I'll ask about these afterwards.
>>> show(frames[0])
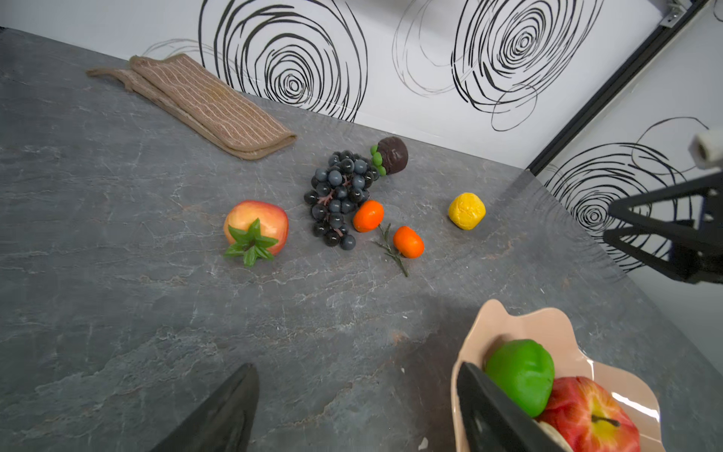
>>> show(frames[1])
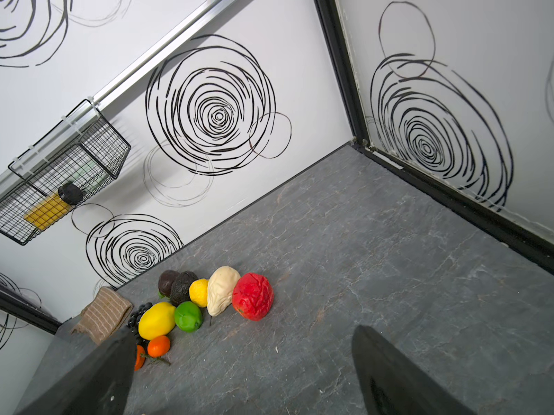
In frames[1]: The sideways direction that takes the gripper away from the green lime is right.
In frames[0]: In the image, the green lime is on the right.
